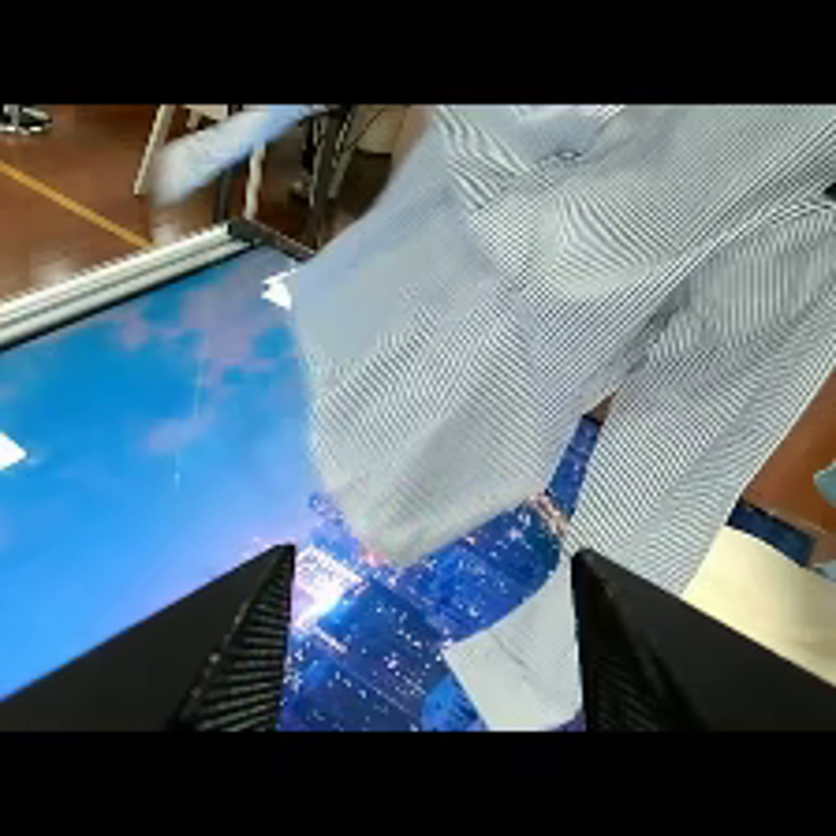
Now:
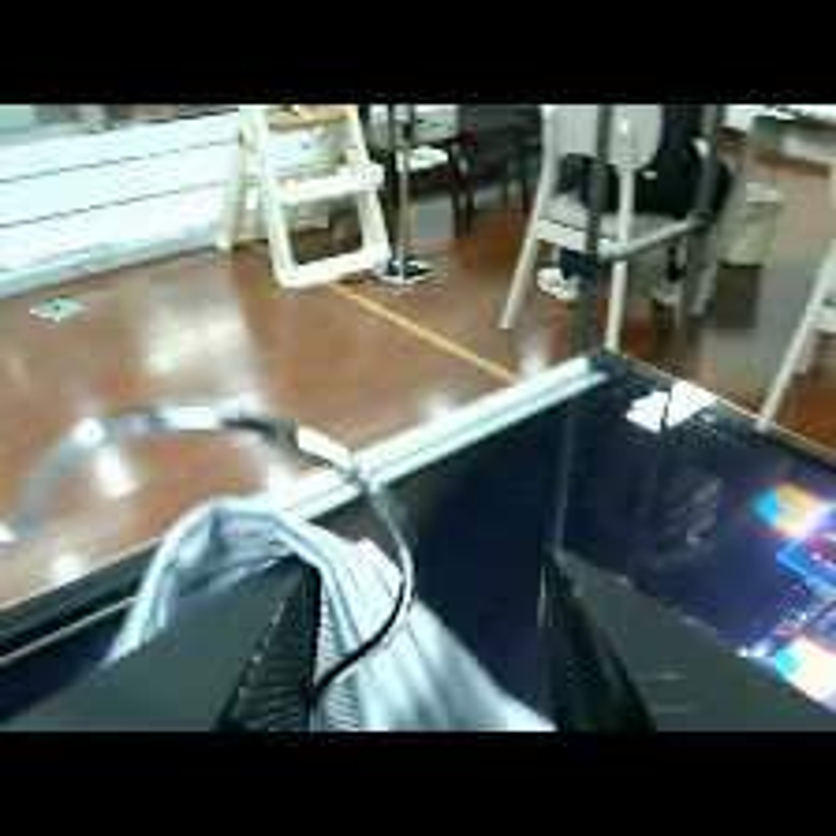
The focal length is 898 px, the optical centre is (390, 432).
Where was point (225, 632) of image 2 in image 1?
on the gripper
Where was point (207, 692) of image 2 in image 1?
on the gripper
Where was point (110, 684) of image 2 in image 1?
on the gripper
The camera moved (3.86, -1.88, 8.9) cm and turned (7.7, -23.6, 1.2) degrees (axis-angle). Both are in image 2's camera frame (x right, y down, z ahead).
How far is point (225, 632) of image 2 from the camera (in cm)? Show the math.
In image 1: it moves with the camera, so can't triangulate
Depth ≈ 12.5 cm
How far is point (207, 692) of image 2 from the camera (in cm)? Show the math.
In image 1: it moves with the camera, so can't triangulate
Depth ≈ 10.5 cm
